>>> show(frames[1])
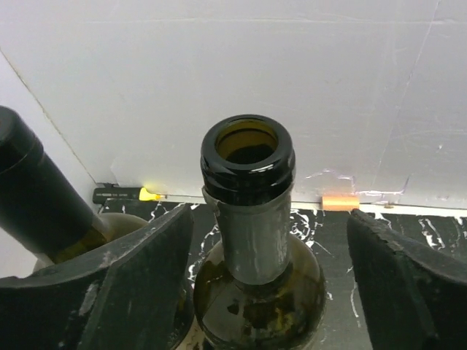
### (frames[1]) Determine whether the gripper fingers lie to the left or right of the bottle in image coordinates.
right

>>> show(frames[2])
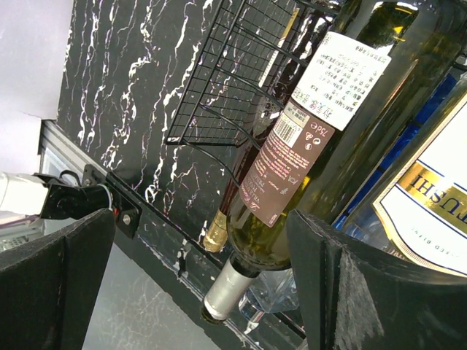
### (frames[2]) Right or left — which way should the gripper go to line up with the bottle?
right

